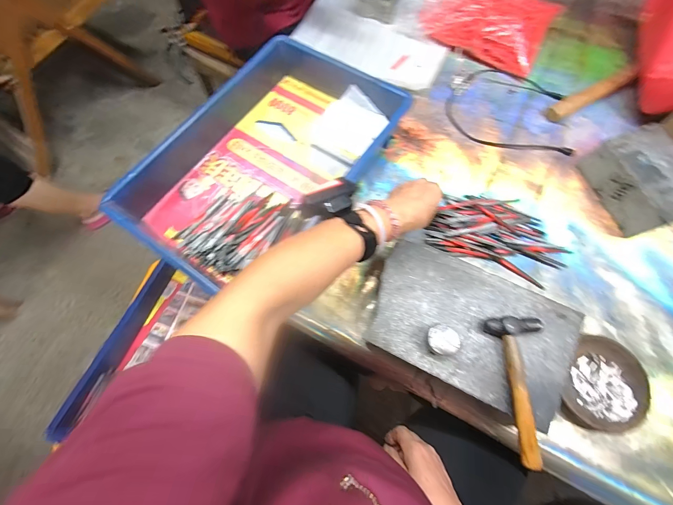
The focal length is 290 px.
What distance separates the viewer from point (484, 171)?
0.503 metres

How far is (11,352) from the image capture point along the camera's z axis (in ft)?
3.212

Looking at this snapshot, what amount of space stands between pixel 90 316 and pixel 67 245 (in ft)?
0.991

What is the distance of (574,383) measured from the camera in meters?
0.383

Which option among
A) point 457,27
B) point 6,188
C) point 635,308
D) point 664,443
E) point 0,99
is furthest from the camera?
point 0,99

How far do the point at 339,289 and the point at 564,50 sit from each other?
2.256 ft

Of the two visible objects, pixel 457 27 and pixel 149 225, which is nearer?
pixel 149 225

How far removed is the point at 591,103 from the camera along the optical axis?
1.774ft

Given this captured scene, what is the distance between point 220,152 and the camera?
0.529m

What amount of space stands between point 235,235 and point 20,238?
1.285 m

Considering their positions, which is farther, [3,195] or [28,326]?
[28,326]

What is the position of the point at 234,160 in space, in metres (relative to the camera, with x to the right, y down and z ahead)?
(-0.183, -0.165, 0.518)

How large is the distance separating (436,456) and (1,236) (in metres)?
1.645

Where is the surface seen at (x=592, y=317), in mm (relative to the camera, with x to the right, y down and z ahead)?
(371, 94, 419)

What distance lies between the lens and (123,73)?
1575 millimetres

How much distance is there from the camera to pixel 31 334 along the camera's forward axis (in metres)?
0.984

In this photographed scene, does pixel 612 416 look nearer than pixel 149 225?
Yes

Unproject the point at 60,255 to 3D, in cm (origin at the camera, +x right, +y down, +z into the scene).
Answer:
(-103.4, 1.3, 108.3)

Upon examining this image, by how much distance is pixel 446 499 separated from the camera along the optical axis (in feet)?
1.159

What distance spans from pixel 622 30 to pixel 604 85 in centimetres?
20.6

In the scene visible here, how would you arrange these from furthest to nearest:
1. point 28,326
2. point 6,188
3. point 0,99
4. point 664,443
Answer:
point 0,99 → point 28,326 → point 6,188 → point 664,443

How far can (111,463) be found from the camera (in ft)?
0.483

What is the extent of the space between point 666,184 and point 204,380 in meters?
0.619
